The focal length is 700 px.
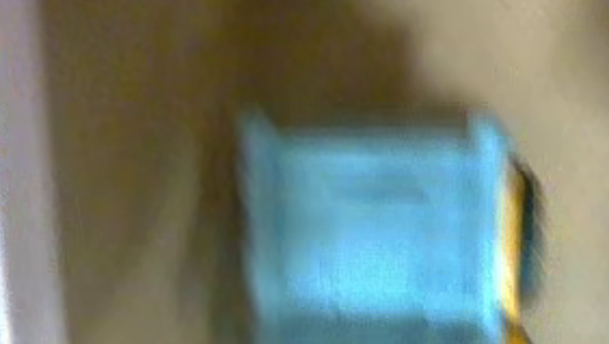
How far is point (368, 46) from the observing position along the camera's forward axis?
0.184m

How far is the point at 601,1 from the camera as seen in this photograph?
16.6 centimetres

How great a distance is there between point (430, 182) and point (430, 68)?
0.175 ft

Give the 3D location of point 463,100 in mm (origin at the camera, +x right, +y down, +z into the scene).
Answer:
(42, -19, 179)

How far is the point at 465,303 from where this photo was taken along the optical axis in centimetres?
13.7

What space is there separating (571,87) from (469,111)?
0.087 ft

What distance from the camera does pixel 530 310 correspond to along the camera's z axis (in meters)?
0.185

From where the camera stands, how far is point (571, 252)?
17.9 centimetres

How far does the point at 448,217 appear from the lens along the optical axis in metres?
0.136

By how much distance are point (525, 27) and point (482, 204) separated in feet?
0.200

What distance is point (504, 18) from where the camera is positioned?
17.3 cm

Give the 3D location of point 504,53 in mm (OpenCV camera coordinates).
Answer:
(51, -30, 174)

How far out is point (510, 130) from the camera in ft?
0.582

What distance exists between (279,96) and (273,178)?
0.055 meters

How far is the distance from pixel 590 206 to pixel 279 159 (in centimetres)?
8.7

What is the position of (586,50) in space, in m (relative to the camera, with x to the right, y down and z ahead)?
(0.071, -0.031, 0.169)

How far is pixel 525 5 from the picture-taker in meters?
0.171
